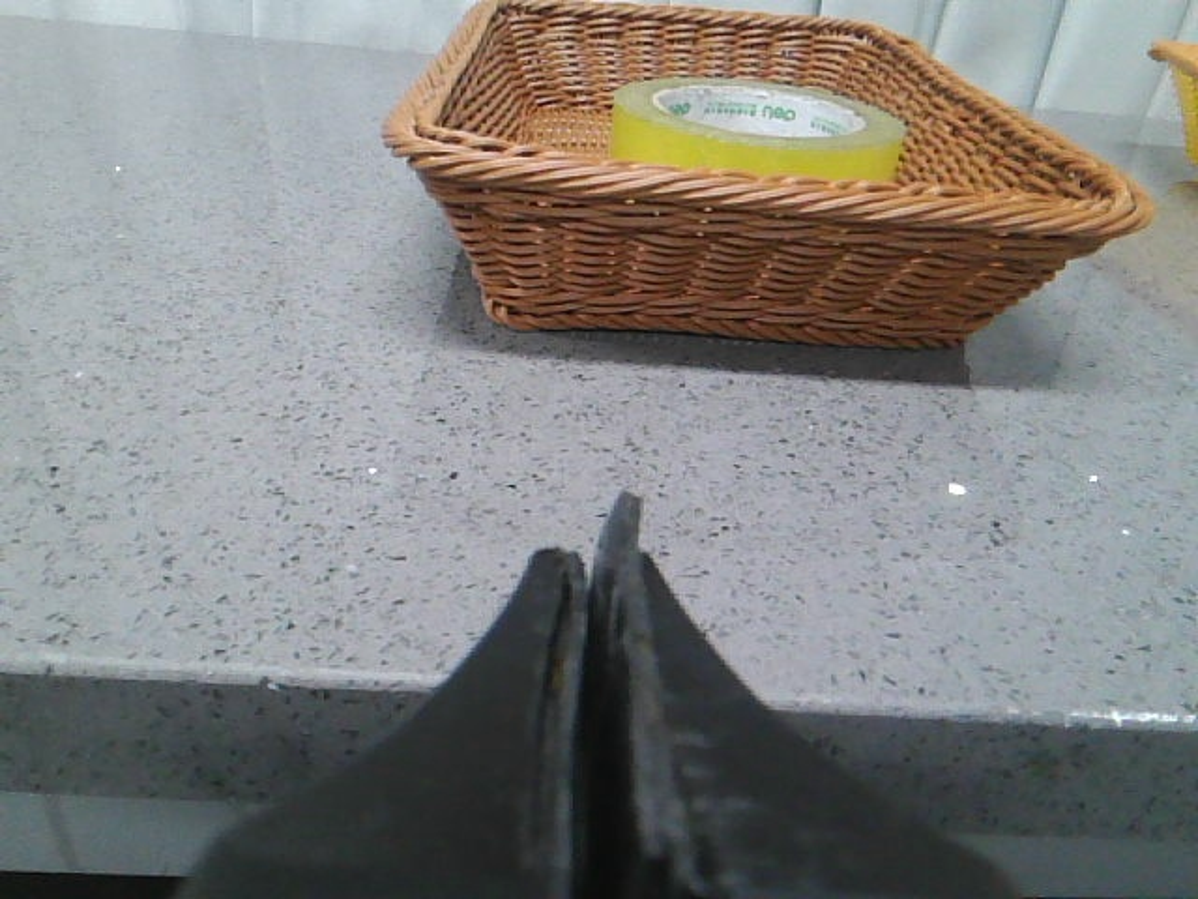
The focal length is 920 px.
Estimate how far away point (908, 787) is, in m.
0.191
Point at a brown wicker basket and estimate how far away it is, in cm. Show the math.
Pixel: (749, 233)
Opposite edges: (402, 158), (1144, 192)
Size in pixels = sqrt((1144 - 402)^2 + (192 - 158)^2) = 743 px
Real size ≈ 22.9 cm
Distance = focal length * real size / size in pixels = 920 * 22.9 / 743 = 28.4 cm
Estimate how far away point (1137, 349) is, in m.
0.349
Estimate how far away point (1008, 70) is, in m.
0.748
